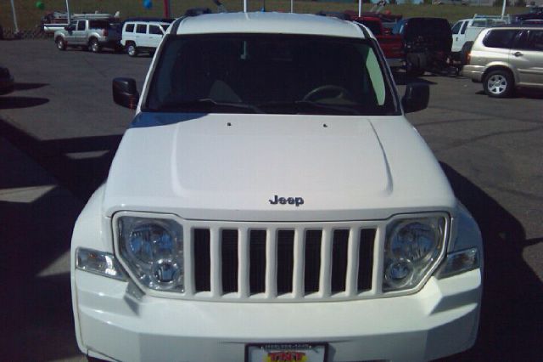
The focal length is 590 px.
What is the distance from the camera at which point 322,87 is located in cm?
429

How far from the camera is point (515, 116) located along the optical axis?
12672mm

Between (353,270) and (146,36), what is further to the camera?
(146,36)

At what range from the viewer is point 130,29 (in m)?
30.6

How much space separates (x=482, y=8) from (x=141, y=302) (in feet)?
245

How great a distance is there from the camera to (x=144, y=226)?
278 centimetres

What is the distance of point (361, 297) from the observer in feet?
9.30

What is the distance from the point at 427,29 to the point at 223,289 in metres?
20.6

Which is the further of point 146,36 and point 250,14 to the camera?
point 146,36

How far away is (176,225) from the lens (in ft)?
8.95

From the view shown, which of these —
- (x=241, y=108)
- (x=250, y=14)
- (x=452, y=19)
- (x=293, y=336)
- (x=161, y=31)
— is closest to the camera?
(x=293, y=336)

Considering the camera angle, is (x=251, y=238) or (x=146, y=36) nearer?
(x=251, y=238)

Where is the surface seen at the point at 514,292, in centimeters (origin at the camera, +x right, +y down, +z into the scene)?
(184, 84, 448)

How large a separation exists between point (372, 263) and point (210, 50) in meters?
2.26

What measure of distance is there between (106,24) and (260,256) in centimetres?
3386

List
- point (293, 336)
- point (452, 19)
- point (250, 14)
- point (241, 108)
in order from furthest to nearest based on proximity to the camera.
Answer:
point (452, 19), point (250, 14), point (241, 108), point (293, 336)

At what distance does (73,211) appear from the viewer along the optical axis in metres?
6.04

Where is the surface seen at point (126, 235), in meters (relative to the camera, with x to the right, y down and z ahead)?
(-0.68, 0.26, 2.79)

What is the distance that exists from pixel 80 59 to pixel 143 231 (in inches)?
1093

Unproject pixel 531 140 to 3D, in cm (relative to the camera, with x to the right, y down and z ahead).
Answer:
(449, -70, 1025)

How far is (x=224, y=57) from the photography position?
4.35m

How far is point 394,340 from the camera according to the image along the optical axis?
2664 mm

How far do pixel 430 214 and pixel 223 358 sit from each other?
46.2 inches
